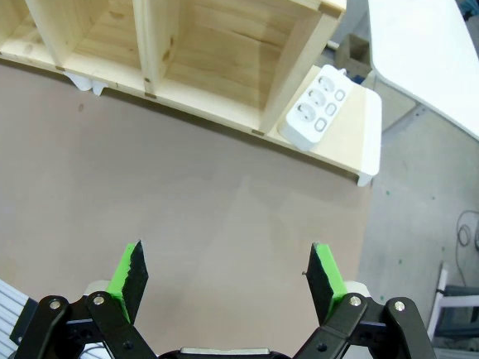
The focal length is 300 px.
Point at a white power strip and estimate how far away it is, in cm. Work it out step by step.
Position in the image: (310, 117)
Edges: (300, 95), (334, 118)
Span in the image = sqrt((334 - 300)^2 + (118 - 95)^2) = 41 px
Physical span ≈ 7.1 cm
Depth = focal length * physical span / span in the image = 300 * 7.1 / 41 = 52.0 cm
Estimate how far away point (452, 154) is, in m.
1.763
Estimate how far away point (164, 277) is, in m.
0.455
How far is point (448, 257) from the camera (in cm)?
148.5
